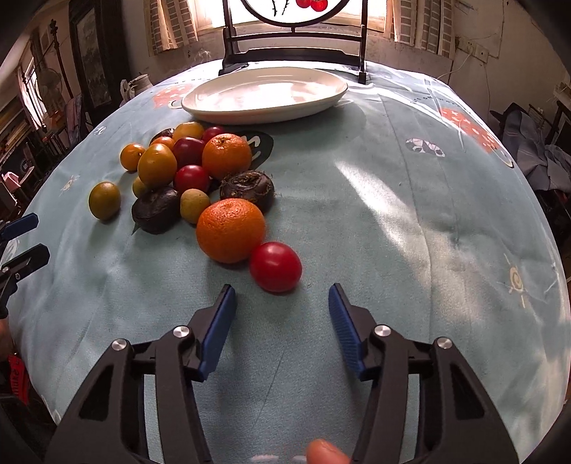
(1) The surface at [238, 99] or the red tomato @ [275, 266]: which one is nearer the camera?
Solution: the red tomato @ [275, 266]
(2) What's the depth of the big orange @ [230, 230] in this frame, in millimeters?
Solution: 122 millimeters
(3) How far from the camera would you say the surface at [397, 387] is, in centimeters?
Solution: 4.7 centimeters
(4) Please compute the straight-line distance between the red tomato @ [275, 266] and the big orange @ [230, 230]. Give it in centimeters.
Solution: 3.2 centimeters
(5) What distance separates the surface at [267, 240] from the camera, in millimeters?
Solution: 153 millimeters
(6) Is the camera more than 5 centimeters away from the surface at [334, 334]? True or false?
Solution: true
